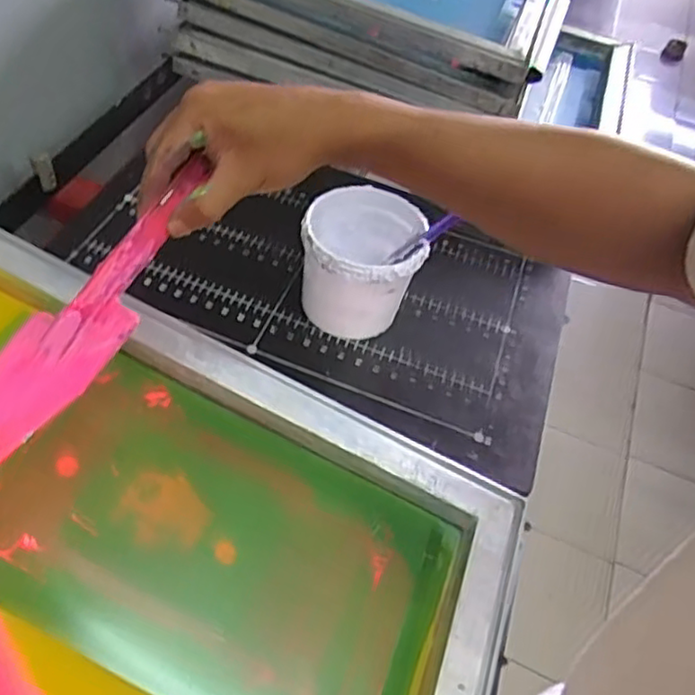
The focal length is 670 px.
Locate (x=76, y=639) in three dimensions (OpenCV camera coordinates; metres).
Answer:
(-0.173, 0.186, 0.419)

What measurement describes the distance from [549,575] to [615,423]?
403mm

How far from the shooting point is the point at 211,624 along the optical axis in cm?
45.0

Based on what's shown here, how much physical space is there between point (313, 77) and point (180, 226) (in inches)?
24.67

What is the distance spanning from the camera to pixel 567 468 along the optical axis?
1605 millimetres

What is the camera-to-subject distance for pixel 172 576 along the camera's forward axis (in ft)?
1.489

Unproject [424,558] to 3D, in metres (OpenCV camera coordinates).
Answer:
(0.054, 0.154, 0.510)

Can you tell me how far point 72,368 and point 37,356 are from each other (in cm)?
2.4

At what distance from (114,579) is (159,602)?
0.034 meters

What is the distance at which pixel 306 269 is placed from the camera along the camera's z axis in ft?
2.337

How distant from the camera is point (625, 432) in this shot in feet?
5.402

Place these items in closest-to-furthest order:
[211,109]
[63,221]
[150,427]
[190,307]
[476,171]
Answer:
[211,109]
[476,171]
[150,427]
[190,307]
[63,221]

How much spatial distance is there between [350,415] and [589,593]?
1121mm

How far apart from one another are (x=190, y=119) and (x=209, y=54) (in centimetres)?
65.7

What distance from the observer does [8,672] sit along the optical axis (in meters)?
0.294

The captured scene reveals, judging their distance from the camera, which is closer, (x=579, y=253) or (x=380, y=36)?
(x=579, y=253)

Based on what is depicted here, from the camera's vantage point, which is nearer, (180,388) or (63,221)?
(180,388)

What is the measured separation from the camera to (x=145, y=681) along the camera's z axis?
42.5cm

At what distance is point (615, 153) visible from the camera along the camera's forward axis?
41.6 centimetres

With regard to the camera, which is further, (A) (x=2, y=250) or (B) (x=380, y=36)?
(B) (x=380, y=36)

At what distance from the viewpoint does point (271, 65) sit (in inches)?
36.88

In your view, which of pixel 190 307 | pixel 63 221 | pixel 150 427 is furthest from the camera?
pixel 63 221

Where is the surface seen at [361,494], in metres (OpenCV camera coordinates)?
(0.009, 0.112, 0.523)
